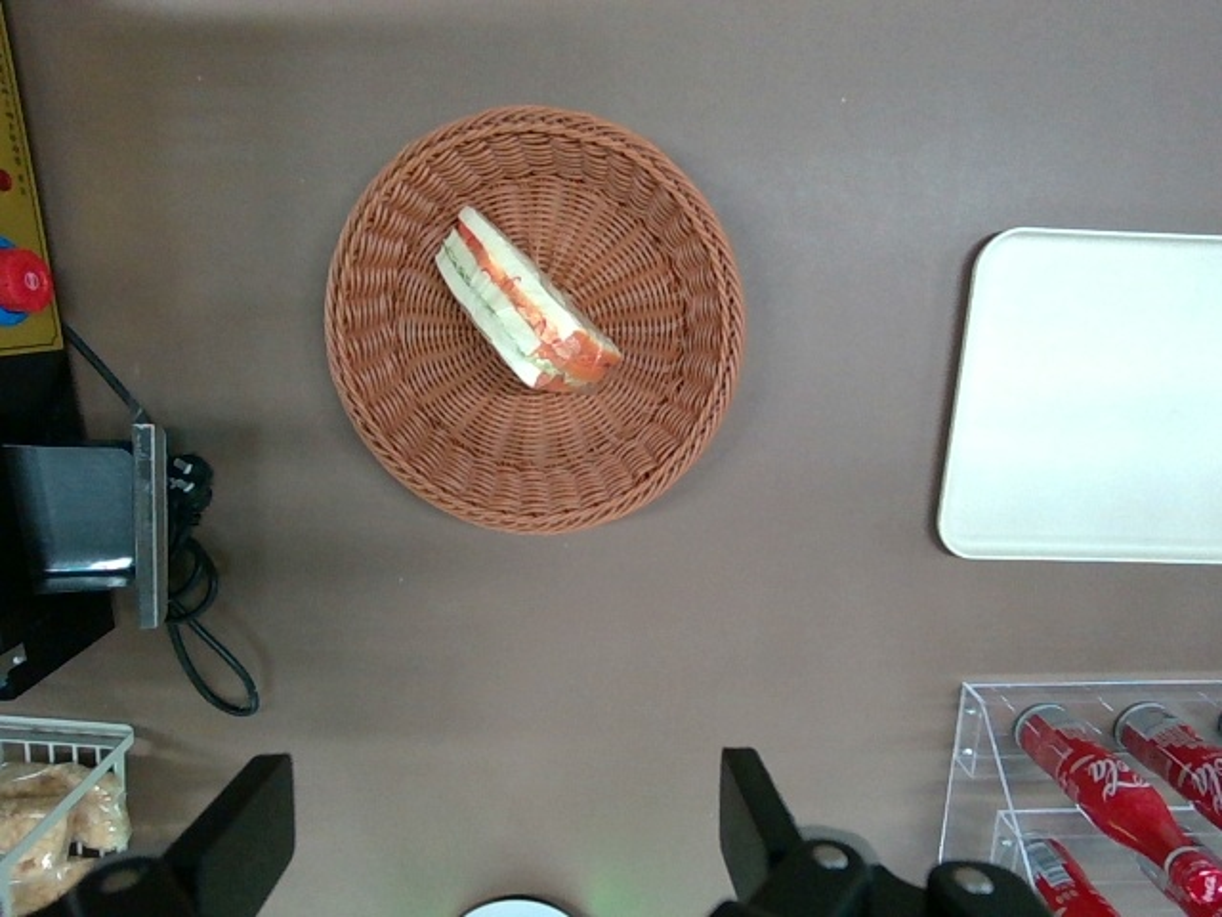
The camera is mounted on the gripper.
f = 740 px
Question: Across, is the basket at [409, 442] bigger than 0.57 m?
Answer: no

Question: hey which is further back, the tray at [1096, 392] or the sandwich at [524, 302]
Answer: the tray

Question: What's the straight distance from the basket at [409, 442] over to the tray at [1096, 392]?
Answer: about 0.549 m

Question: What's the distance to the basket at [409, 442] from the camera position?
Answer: about 0.556 m

